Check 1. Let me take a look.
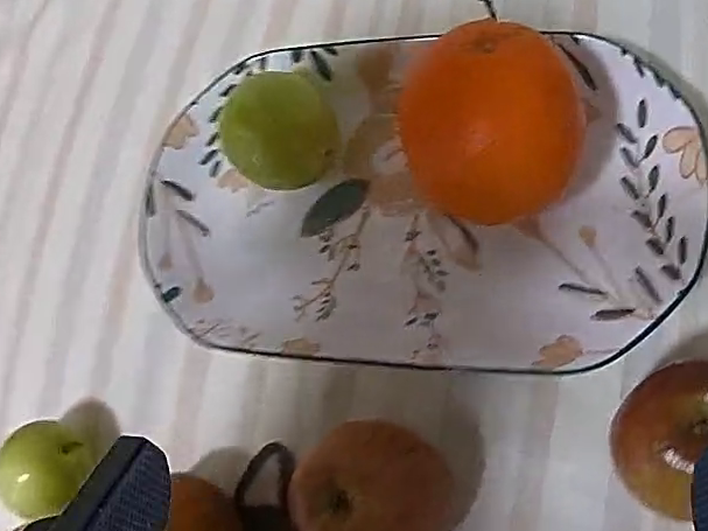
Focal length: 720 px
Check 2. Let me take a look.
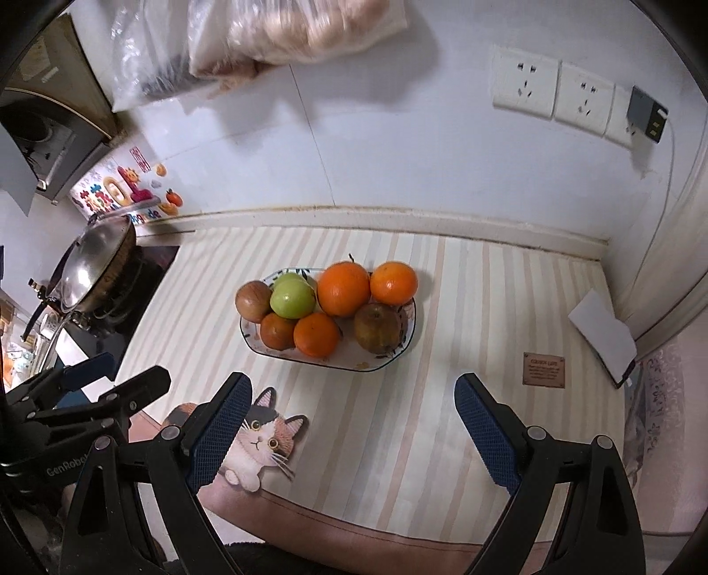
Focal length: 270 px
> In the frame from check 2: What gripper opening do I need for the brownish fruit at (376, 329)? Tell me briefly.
I'd put it at 5.8 cm.
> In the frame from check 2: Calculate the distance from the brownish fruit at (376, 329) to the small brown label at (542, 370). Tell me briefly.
My estimate is 25.0 cm.
